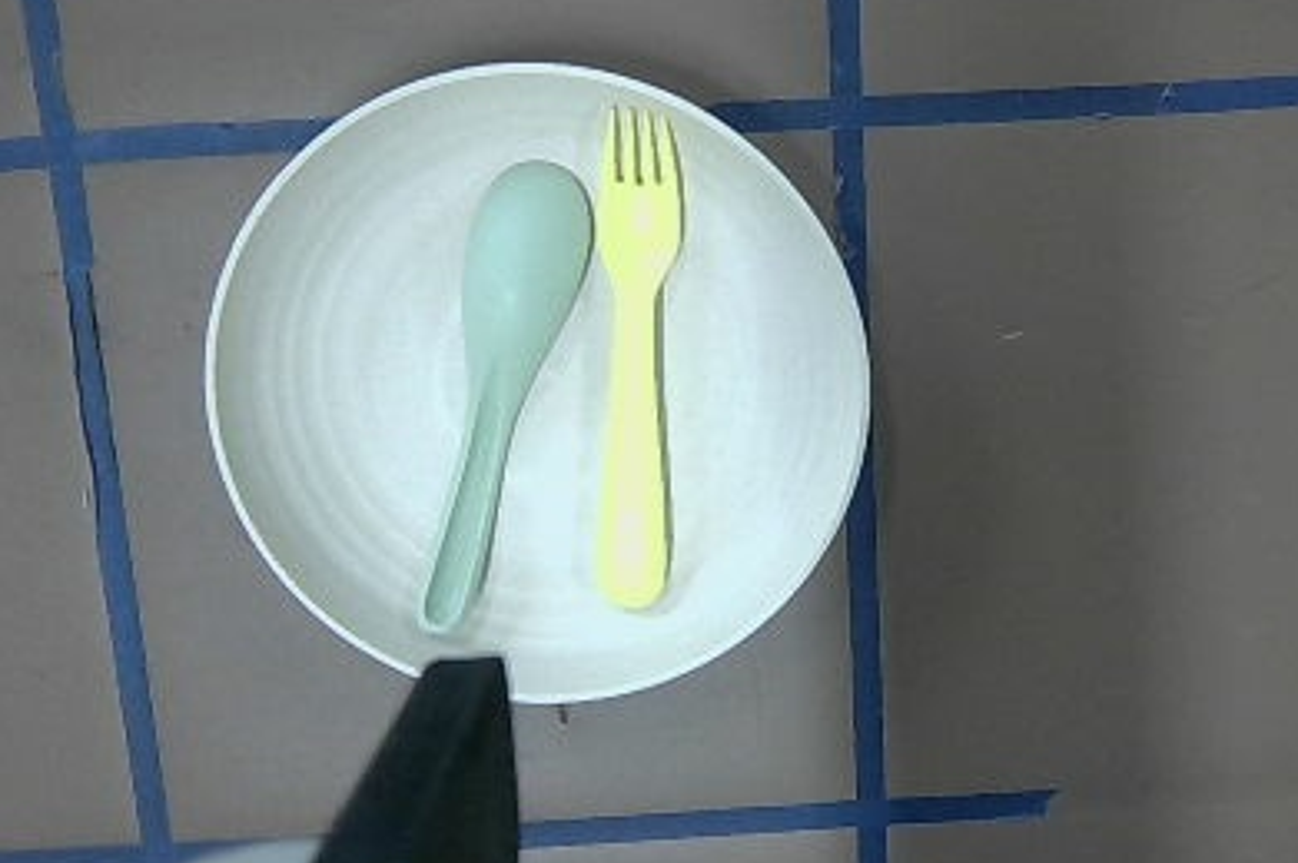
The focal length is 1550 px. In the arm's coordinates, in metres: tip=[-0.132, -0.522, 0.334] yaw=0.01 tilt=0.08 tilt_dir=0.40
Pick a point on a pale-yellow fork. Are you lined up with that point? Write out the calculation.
Pale-yellow fork: pixel (639, 356)
Going straight down, the gripper lands at: (849, 250)
Gap right in the image ≈ -0.066 m
Gap up in the image ≈ -0.029 m
Image right, in the arm's axes = (cos(yaw), sin(yaw)) = (cos(0.01), sin(0.01)) = (1.000, 0.010)
Image up, in the arm's axes = (-sin(yaw), cos(yaw)) = (-0.010, 1.000)
Move = gap right × image right + gap up × image up = -0.066 × (1.000, 0.010) + (-0.029) × (-0.010, 1.000) = (-0.066, -0.030) m
New position = tip + move = (-0.132, -0.522) + (-0.066, -0.030) = (-0.198, -0.552) m
Length of the move = √((-0.066)² + (-0.030)²) = 0.072 m
Lined up (within 0.02 m)? 0.072 ≥ 0.02, so no
